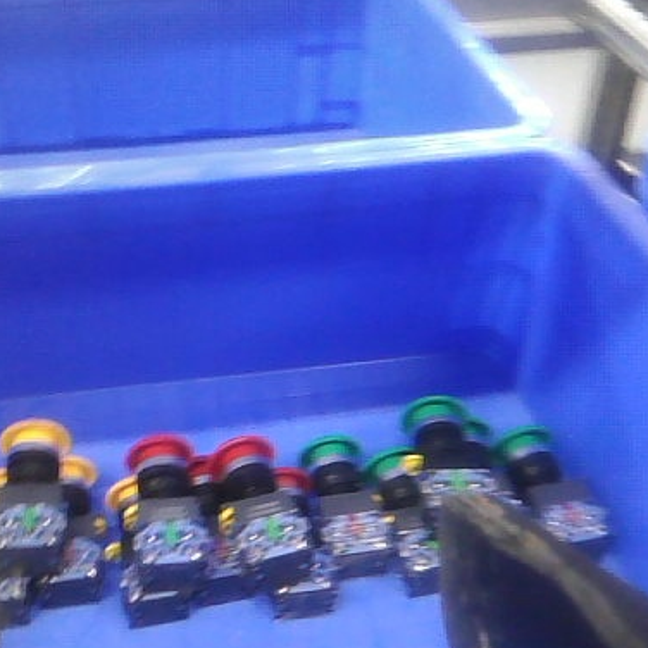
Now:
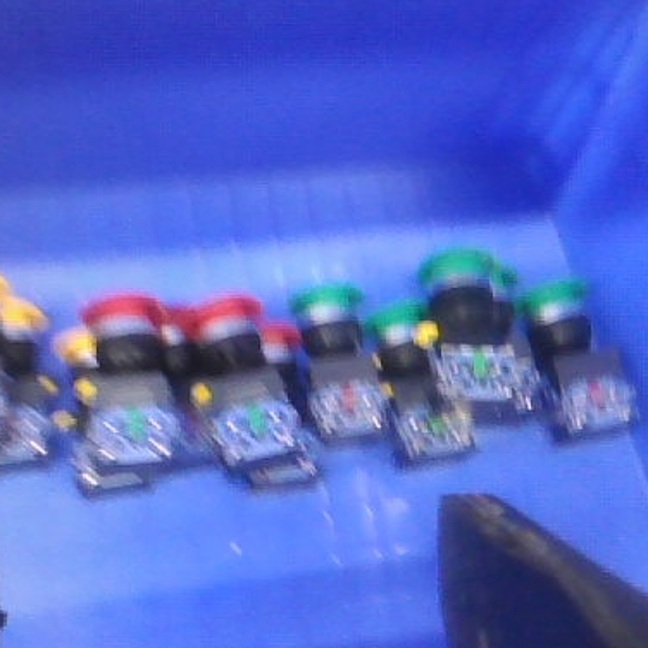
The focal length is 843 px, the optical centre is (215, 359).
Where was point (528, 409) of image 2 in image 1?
hidden
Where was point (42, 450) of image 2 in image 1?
[94, 573]
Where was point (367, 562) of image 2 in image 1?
out of view
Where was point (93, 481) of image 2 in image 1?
[137, 597]
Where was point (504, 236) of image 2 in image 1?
[477, 407]
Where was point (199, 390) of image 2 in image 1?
[224, 512]
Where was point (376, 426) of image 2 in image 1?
[381, 547]
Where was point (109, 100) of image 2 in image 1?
[148, 305]
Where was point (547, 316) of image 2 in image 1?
[518, 455]
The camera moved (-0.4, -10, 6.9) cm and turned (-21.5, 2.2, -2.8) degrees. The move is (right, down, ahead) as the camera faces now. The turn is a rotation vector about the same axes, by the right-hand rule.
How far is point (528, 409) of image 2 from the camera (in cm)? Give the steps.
Same point in image 1: hidden, so can't triangulate
Depth by eye ≈ 39.6 cm
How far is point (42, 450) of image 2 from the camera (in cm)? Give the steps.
Same point in image 1: (94, 573)
Lens distortion: small
Without the rotation = (94, 573) rotated by (21.5, -2.2, 2.8) degrees = (61, 245)
Shift in y = 245 - 450 = -205 px
Pixels from centre = 245 - 359 = -114 px
Depth = (focal length × move down - pixels from centre × move ahead) / shift = (843 × (-10) - (-114) × 6.9) / (-205) = (-8430 - (-786.6)) / (-205) = -7643.4 / (-205) = 37.3 cm
